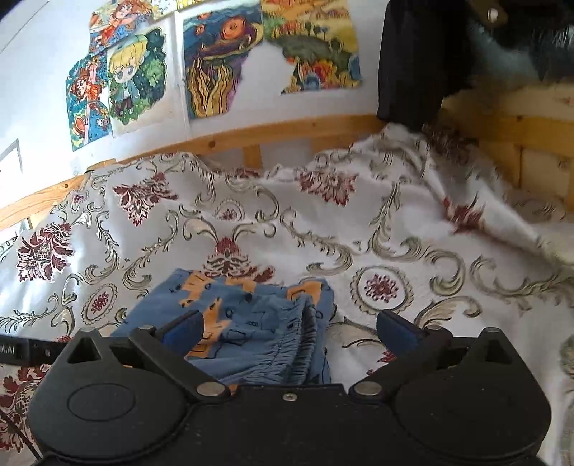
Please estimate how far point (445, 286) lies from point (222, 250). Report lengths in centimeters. Best guess: 31.8 centimeters.
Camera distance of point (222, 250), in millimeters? Looks like 414 millimeters.
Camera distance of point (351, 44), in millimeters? Approximately 606 millimeters.
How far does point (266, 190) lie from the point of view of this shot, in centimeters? The camera is 45.4 centimeters from point (266, 190).
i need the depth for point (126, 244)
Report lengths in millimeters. It's roughly 440 millimeters from the lens.
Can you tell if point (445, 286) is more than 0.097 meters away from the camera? yep
